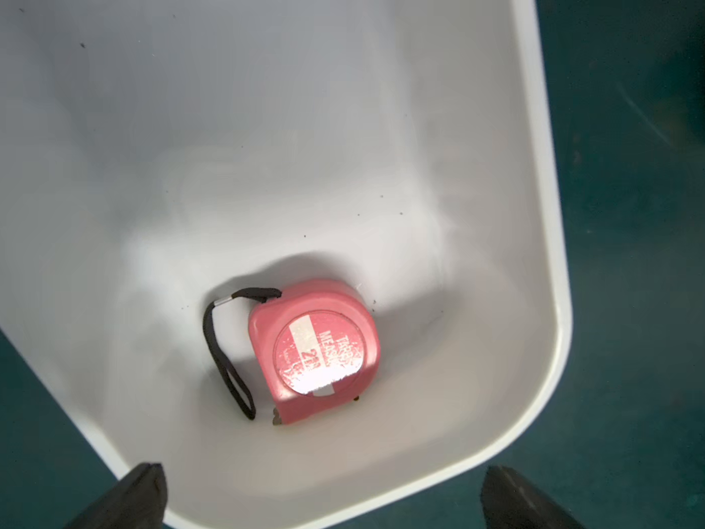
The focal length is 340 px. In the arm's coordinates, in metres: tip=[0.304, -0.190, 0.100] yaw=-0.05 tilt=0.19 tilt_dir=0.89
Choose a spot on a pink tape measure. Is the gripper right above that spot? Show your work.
Pink tape measure: at (311, 323)
Where the gripper would land: (309, 365)
Gap right in the picture ~ 0.001 m
Gap up in the picture ~ 0.019 m
Picture right, in the arm's axes = (cos(yaw), sin(yaw)) = (cos(-0.05), sin(-0.05)) = (0.999, -0.050)
Picture up, in the arm's axes = (-sin(yaw), cos(yaw)) = (0.050, 0.999)
Move = gap right * picture right + gap up * picture up = 0.001 * (0.999, -0.050) + 0.019 * (0.050, 0.999) = (0.002, 0.019) m
New position = tip + move = (0.304, -0.190) + (0.002, 0.019) = (0.306, -0.171) m
Distance to move = sqrt(0.002**2 + 0.019**2) = 0.019 m
Lined up (within 0.02 m)? 0.019 < 0.02, so yes
